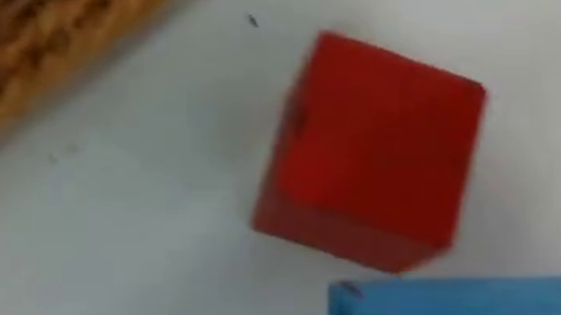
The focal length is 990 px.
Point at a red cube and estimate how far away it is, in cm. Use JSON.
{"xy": [365, 179], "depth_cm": 26.6}
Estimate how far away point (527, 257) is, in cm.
31.9
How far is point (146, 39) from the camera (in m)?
0.324
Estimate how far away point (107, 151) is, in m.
0.314
